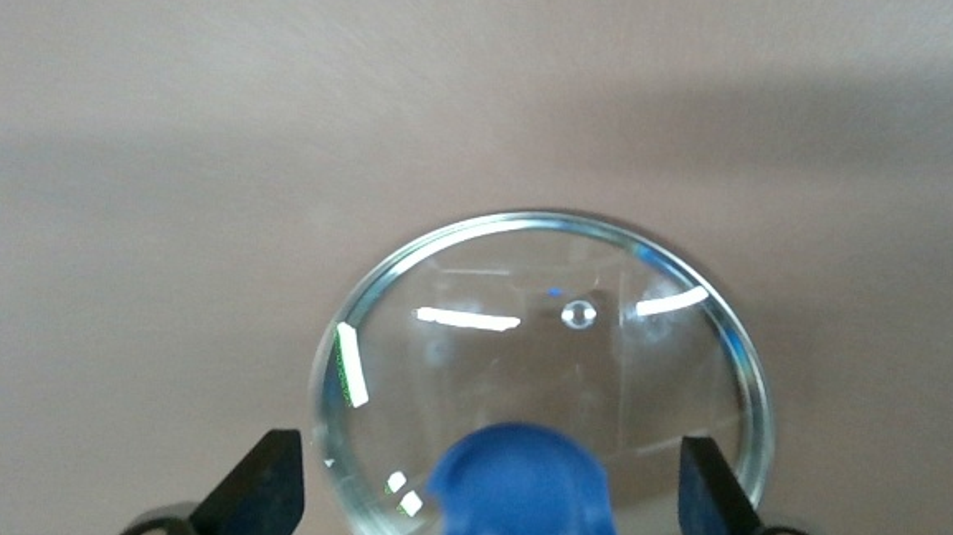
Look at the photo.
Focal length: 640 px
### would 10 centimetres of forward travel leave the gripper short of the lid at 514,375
no

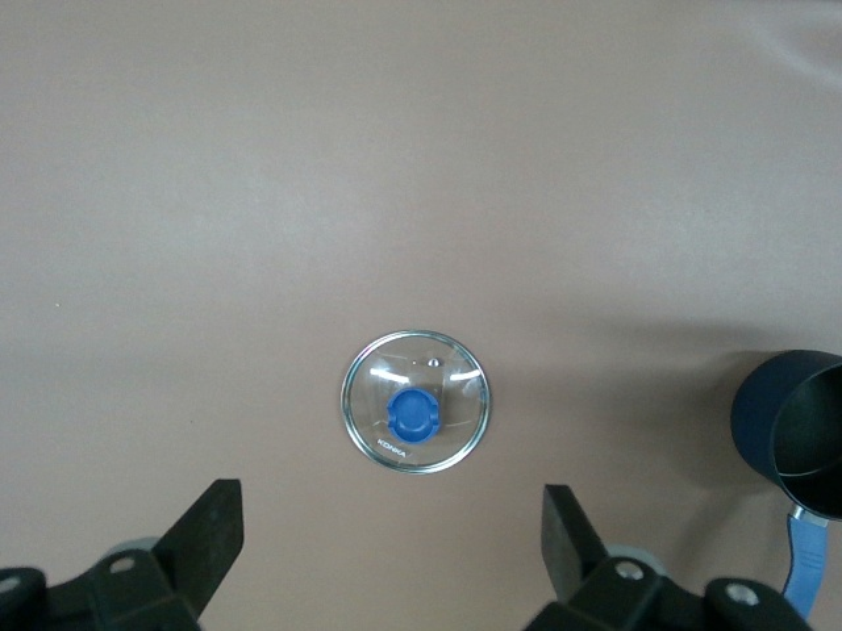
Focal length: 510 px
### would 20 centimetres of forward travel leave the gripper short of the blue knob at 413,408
yes

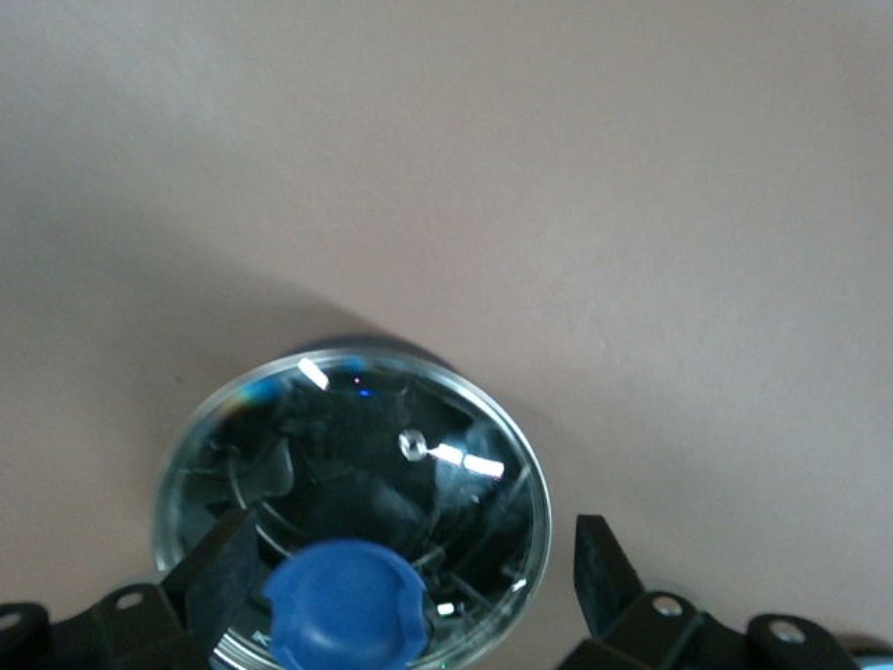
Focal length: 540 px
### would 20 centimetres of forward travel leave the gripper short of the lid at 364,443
no

